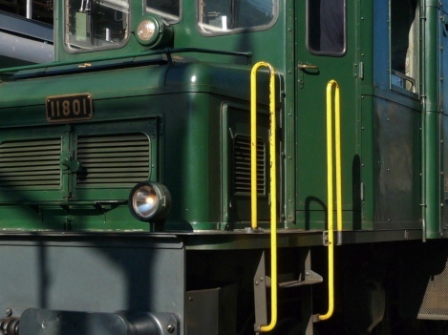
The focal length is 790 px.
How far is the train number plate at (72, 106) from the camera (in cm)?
471.9
